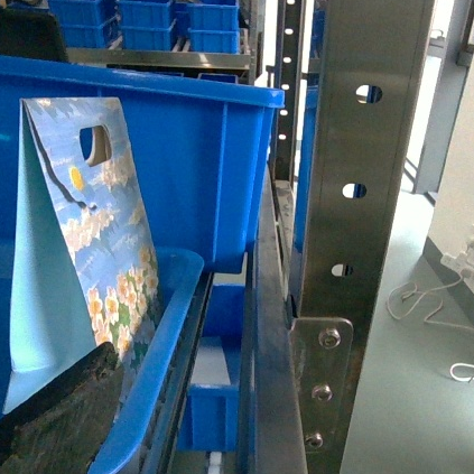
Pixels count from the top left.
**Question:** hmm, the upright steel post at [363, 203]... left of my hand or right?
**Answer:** Right.

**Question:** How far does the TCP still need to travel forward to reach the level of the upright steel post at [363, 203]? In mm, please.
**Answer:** Approx. 147 mm.

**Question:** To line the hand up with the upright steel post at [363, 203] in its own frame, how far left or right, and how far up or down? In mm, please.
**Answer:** Right by 40 mm and down by 25 mm.

